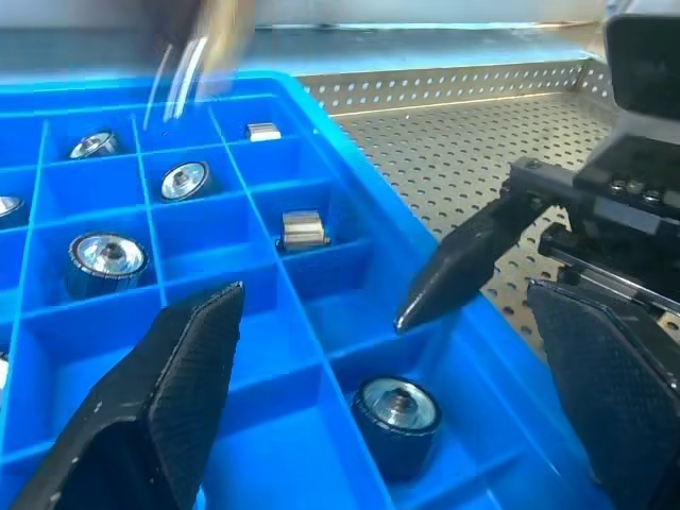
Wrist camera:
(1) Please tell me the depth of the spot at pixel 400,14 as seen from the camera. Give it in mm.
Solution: It's roughly 617 mm from the lens.
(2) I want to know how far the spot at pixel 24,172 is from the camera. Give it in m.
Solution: Approximately 0.222 m.
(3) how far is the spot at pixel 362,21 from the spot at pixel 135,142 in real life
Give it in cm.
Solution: approx 47.2 cm
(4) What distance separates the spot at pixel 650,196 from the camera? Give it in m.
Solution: Somewhere near 0.121 m.
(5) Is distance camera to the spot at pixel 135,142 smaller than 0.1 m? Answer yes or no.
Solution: no
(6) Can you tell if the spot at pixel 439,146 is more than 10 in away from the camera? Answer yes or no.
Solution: yes
